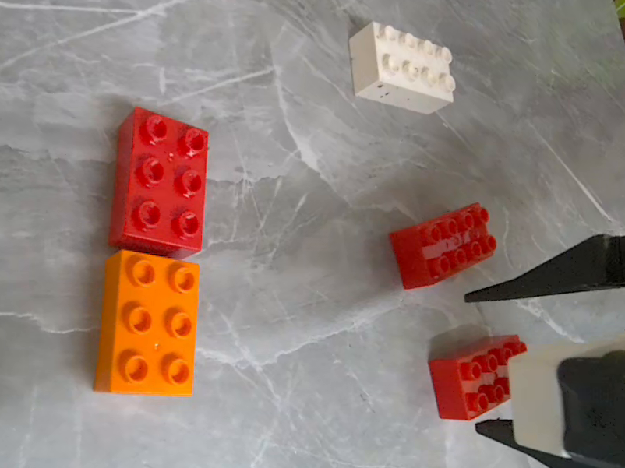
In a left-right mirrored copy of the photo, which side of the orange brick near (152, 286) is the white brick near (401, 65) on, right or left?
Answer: left
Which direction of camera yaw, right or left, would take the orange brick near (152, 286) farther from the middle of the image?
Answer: right
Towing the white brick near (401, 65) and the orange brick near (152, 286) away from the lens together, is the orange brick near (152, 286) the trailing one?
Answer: yes
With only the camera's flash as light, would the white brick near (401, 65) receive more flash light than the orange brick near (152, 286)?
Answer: no
